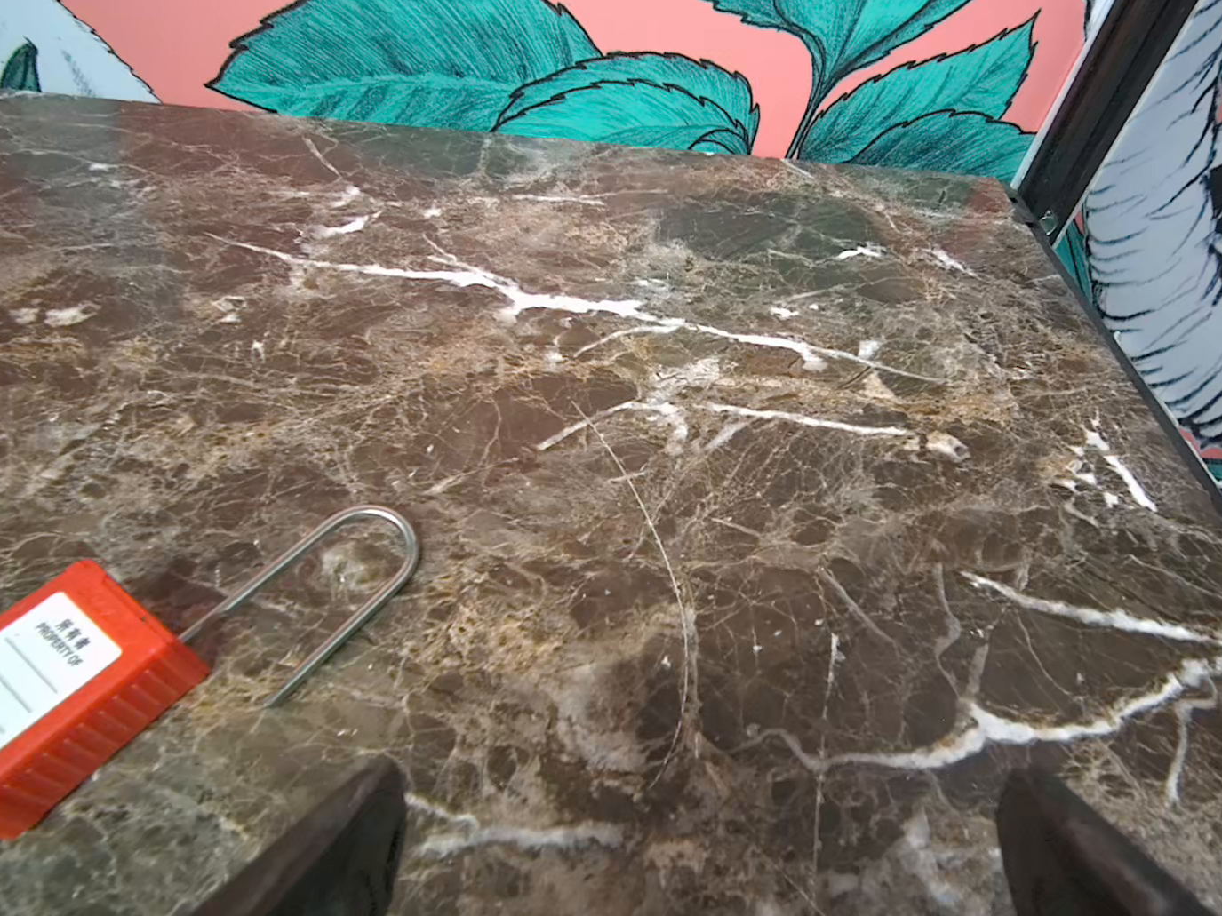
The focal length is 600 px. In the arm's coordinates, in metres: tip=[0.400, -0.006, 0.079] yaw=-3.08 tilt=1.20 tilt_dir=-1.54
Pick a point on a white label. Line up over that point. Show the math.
White label: at (43, 649)
Going straight down, the gripper lands at: (666, 880)
Error right in the image ≈ -0.150 m
Error up in the image ≈ 0.038 m
Image right, in the arm's axes = (cos(yaw), sin(yaw)) = (cos(-3.08), sin(-3.08)) = (-0.998, -0.062)
Image up, in the arm's axes = (-sin(yaw), cos(yaw)) = (0.062, -0.998)
Move = error right × image right + error up × image up = -0.150 × (-0.998, -0.062) + 0.038 × (0.062, -0.998) = (0.152, -0.029) m
Target = tip + move = (0.400, -0.006) + (0.152, -0.029) = (0.552, -0.035) m
Distance to move = √(0.152² + (-0.029)²) = 0.155 m
Lined up before moving (within 0.02 m)? 0.155 ≥ 0.02, so no
